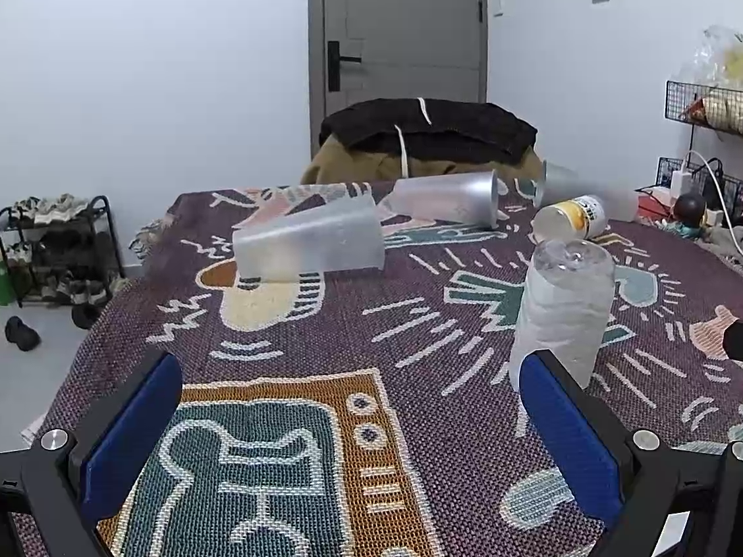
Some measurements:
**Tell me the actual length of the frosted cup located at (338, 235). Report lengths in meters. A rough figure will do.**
around 0.15 m

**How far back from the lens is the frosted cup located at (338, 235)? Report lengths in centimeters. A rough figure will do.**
The camera is 41 cm from the frosted cup located at (338, 235).

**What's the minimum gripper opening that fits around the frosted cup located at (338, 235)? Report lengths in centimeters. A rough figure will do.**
I'd estimate 6 cm.

